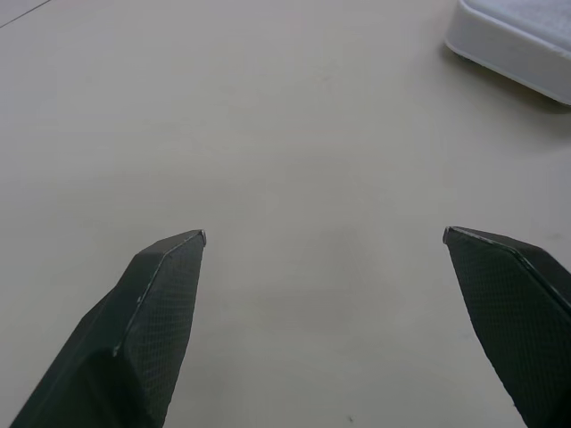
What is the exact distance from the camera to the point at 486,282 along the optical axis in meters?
0.080

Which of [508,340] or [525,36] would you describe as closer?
[508,340]

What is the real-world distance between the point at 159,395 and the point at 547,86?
200 mm

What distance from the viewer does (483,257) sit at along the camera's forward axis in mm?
82

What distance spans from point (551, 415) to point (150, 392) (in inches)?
2.83

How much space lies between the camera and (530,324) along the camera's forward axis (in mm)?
66

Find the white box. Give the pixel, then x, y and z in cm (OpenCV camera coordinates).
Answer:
[518,45], at (10.8, -7.9, 16.1)

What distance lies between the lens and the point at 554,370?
2.38 inches

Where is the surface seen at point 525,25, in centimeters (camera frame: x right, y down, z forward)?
(10.8, -8.6, 15.7)

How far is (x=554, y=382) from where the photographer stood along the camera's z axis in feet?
0.199

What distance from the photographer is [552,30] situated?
0.153m

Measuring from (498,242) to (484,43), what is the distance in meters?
0.139

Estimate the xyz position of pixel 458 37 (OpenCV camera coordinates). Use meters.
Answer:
(0.088, -0.091, 0.177)

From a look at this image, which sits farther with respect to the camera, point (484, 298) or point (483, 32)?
point (483, 32)

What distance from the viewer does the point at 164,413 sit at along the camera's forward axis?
0.226 ft

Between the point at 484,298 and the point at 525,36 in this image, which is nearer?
the point at 484,298

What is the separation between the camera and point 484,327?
0.080 m
